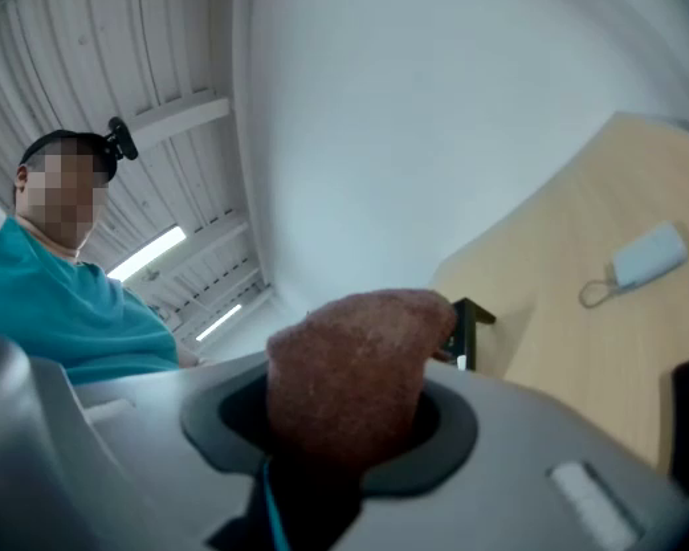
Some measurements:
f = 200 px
What's the range from the camera to the point at (443, 125)? Roughly is fine.
Answer: 62 centimetres
Give me the depth of the point at (323, 125). Roughly is fine.
Answer: 95 centimetres
Find the distance between the point at (334, 170) and the camera. Roughly is fine.
Answer: 115 centimetres
Checking: how far is the point at (358, 228) from my camera right now? Roughly is fine.
Answer: 137 centimetres
What distance separates the point at (309, 159) from the camera? Roughly is fine.
Answer: 121 centimetres
Which has the lower depth value, the point at (190, 143) or the point at (464, 139)?
Answer: the point at (464, 139)
How far is the point at (464, 139) located from the point at (358, 228)? Roughly is fine.
Answer: 87 centimetres
Between the point at (323, 125) and the point at (190, 143), what's the distance? Roughly is fine.
Answer: 144 centimetres
